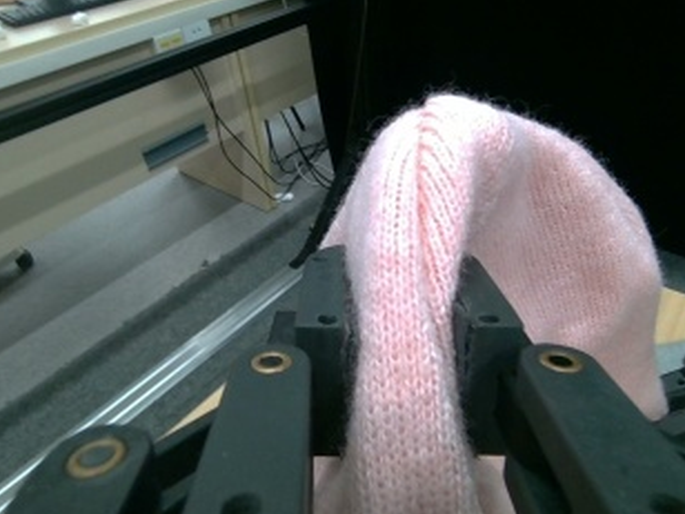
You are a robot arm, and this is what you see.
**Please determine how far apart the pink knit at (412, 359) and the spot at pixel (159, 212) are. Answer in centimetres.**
183.6cm

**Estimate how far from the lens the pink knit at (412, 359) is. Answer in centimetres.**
8.0cm

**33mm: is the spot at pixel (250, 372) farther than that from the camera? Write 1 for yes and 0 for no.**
1

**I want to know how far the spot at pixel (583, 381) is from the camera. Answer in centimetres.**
6.7cm

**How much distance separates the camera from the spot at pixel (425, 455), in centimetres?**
7.5cm

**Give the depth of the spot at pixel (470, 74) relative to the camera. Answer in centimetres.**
129.6cm

